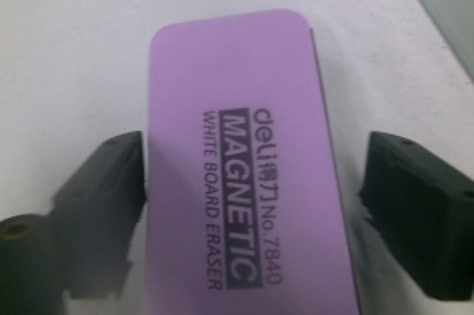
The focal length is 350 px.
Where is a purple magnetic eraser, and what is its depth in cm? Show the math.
Pixel: (249, 265)
Edge pixels: (149, 168), (334, 168)
Size in pixels = 334 − 149 = 185 px
True size ≈ 4.6 cm
Depth = focal length × true size ÷ size in pixels = 350 × 4.6 ÷ 185 = 8.7 cm
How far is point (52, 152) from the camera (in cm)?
13.4
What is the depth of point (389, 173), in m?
0.081
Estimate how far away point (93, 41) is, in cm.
15.0
